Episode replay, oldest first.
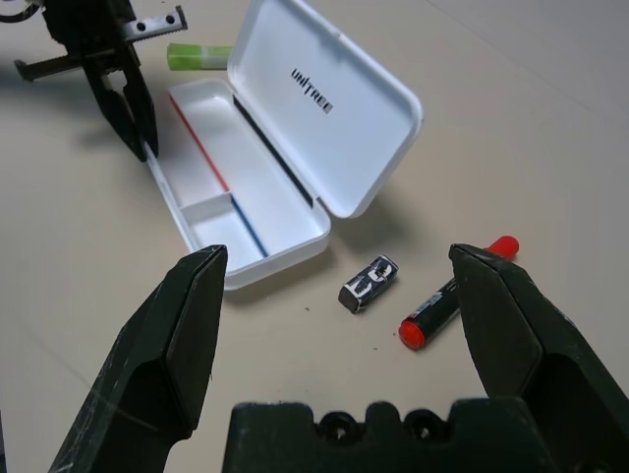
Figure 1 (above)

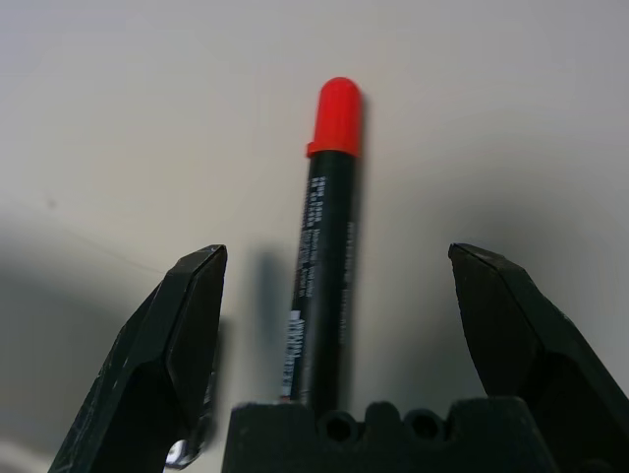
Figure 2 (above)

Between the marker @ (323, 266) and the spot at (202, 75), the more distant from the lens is the spot at (202, 75).
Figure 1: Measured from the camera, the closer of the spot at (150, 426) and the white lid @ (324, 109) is the spot at (150, 426).
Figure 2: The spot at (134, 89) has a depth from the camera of 0.16 m.
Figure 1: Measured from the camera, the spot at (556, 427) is 0.07 m away.
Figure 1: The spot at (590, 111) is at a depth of 0.39 m.
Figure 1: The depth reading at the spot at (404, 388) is 0.20 m.
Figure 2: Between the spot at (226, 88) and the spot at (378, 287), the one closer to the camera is the spot at (378, 287).
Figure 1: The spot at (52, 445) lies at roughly 0.17 m from the camera.
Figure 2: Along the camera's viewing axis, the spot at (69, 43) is 0.17 m out.
